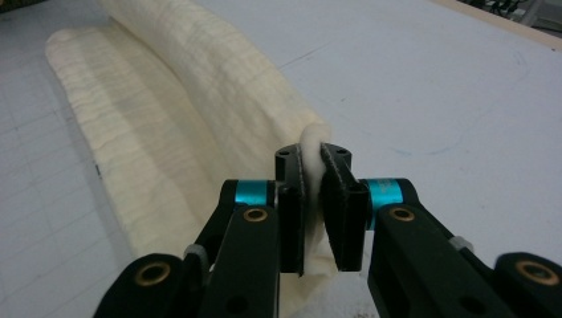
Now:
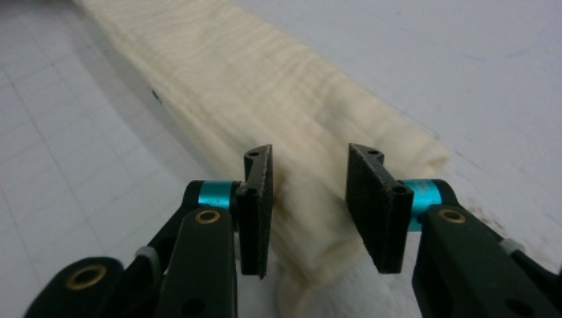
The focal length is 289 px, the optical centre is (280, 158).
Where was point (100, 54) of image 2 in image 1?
[62, 122]
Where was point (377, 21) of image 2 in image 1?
[320, 107]
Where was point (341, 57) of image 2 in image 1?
hidden
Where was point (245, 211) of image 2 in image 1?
on the gripper
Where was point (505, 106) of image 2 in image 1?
hidden
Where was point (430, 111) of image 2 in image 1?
hidden
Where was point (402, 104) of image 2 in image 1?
hidden
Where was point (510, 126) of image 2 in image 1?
hidden
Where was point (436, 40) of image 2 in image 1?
[370, 130]
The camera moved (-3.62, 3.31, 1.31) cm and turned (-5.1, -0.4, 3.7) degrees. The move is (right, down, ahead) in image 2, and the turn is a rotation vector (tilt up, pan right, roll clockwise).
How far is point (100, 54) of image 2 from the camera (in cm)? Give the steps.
Match in image 1: (62, 122)
Lens distortion: small
Corrected for the turn = (62, 122) rotated by (5.1, 0.4, -3.7) degrees = (60, 110)
Parallax in y = 110 - 54 = 56 px
Pixels from centre = 110 - 158 = -48 px
Depth = (focal length · move down - pixels from centre · move ahead) / parallax = (289 · 3.31 - (-48) · 1.31) / 56 = (956.59 - (-62.88)) / 56 = 1019.47 / 56 = 18.2 cm
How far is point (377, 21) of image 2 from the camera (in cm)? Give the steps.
Match in image 1: (320, 107)
Lens distortion: small
Corrected for the turn = (320, 107) rotated by (5.1, 0.4, -3.7) degrees = (319, 77)
Parallax in x = 319 - 377 = -58 px
Pixels from centre = 319 - 280 = 39 px
Depth = (focal length · move right - pixels from centre · move ahead) / parallax = (289 · (-3.62) - 39 · 1.31) / (-58) = (-1046.18 - 51.09) / (-58) = -1097.27 / (-58) = 18.9 cm
